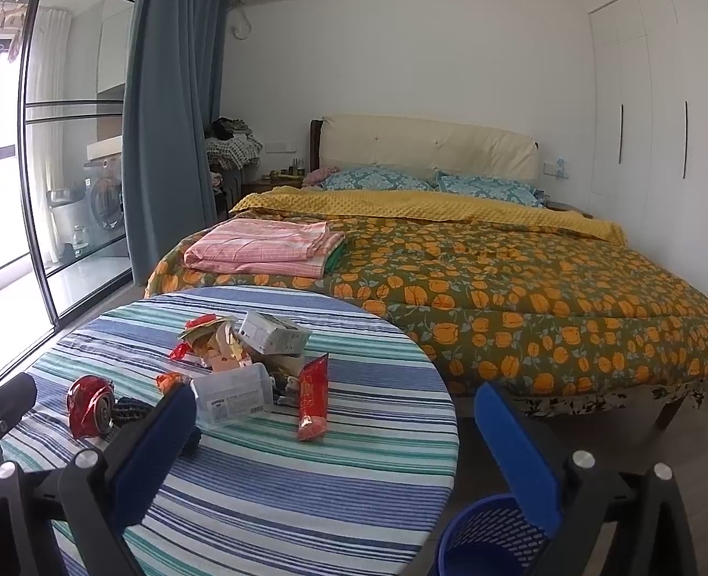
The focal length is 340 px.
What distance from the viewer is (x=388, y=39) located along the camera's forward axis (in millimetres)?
2082

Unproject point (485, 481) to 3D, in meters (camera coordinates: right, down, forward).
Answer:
(0.363, 0.516, 0.748)

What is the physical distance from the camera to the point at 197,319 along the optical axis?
520mm

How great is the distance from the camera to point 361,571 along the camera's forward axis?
8.04 inches

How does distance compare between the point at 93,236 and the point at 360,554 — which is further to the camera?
the point at 93,236

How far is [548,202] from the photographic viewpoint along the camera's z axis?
232.8cm

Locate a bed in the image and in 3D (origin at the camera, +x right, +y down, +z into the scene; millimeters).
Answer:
[526, 283], at (422, -12, 748)

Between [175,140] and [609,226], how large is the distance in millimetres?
2457

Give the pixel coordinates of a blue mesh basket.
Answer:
[476,568]

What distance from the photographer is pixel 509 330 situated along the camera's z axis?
2.110ft

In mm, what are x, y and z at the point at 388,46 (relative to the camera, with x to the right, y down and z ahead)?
(297, -1862, 2107)

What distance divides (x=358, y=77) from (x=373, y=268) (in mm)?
2160

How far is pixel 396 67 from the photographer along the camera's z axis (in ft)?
7.126

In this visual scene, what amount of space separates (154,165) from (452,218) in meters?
1.630

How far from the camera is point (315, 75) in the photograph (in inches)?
89.49

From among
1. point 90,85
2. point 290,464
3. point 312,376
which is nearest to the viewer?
point 290,464

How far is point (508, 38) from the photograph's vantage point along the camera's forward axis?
1913 mm

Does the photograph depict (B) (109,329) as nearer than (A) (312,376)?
No

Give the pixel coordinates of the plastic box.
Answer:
(233, 396)

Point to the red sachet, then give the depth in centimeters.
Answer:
(313,398), 37.5 centimeters

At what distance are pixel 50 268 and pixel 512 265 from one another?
2.190m
